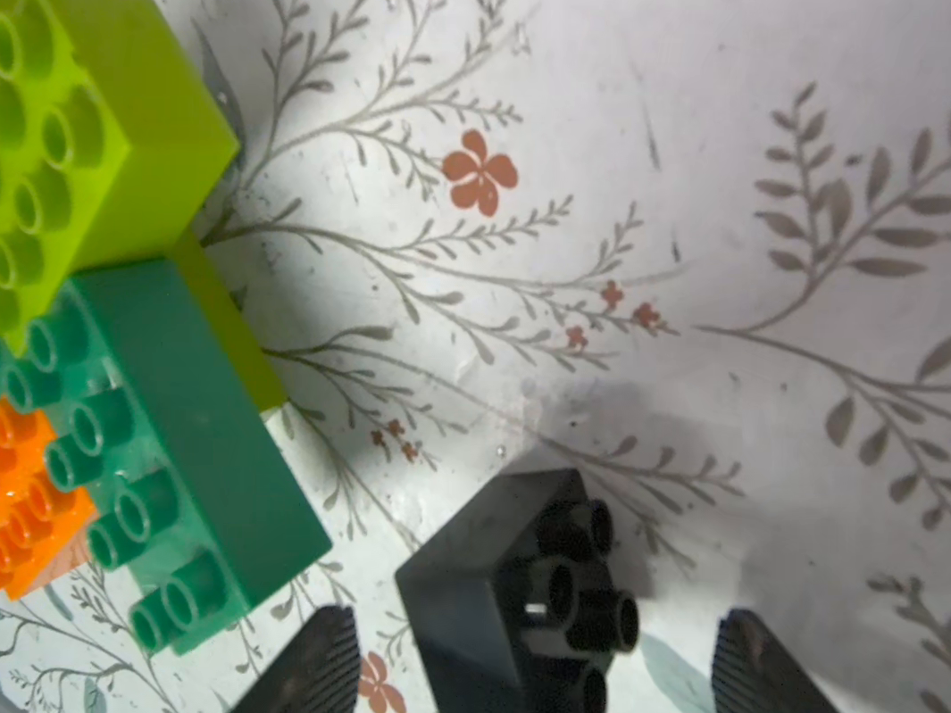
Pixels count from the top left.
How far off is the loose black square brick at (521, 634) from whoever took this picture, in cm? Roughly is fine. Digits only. 8
